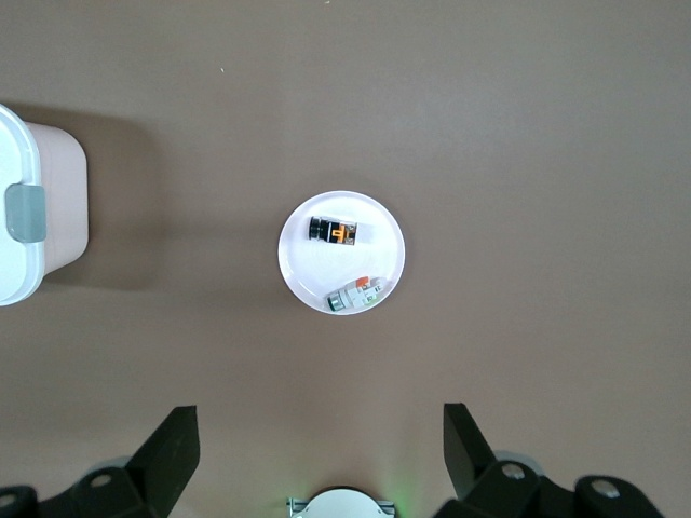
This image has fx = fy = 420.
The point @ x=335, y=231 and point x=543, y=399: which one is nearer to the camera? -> the point @ x=335, y=231
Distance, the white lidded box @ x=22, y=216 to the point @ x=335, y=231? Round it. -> ~14 inches
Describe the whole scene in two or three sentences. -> The view looks down on a smooth grey-brown surface with a white round plate near the middle, carrying a black and orange item and a mostly white item with an orange end. A pale container with a grey-blue clasp is partly cut off at the left edge. Black gripper parts reach in from the bottom corners, with a white rounded piece between them.
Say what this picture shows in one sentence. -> A round white plate holding two small vehicle-like objects sits on a plain grey-brown surface, with a pale lidded container at the left and black gripper parts at the bottom.
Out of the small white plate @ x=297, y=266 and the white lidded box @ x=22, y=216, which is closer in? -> the white lidded box
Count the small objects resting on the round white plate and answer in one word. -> Two
